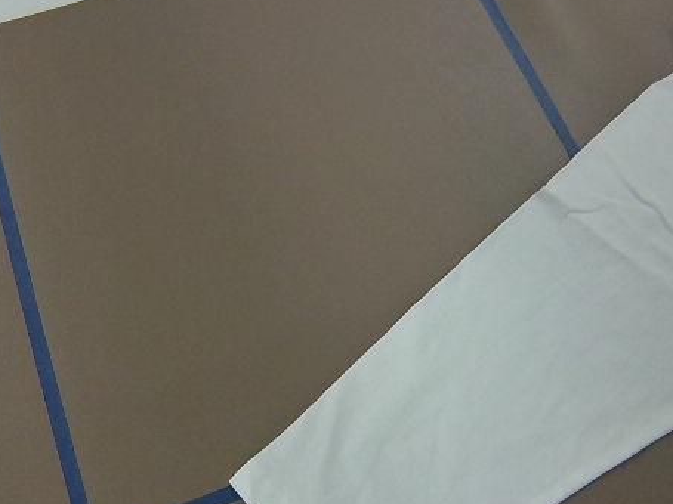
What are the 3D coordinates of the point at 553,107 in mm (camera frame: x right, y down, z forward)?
(164, -109, 532)

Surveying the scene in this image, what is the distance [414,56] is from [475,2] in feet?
0.246

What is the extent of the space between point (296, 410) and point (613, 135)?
31.1 cm

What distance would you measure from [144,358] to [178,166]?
0.468 feet

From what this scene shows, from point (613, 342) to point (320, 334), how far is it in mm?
195

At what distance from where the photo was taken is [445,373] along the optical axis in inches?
17.53

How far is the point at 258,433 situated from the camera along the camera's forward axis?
0.426 meters

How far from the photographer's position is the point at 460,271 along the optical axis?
474 mm

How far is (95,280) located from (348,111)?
220 mm

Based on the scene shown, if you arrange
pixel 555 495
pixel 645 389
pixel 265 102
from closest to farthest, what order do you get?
pixel 555 495 < pixel 645 389 < pixel 265 102

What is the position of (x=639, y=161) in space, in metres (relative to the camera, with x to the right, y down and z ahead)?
(0.222, -0.066, 0.514)

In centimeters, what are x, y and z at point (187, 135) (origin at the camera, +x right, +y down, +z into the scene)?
(-11.0, -8.6, 50.8)

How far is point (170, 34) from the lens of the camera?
54.2cm

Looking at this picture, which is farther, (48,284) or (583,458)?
(48,284)

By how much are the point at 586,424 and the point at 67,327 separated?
342mm

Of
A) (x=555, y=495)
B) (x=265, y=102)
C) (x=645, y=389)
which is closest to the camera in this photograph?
(x=555, y=495)

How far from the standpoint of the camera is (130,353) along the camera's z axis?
44.2 cm

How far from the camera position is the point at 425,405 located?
0.436 m

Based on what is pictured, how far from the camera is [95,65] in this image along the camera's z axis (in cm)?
52.8

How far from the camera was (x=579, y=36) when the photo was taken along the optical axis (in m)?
0.559

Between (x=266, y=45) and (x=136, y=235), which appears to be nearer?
(x=136, y=235)

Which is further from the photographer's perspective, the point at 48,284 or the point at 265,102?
the point at 265,102

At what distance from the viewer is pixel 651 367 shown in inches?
17.84
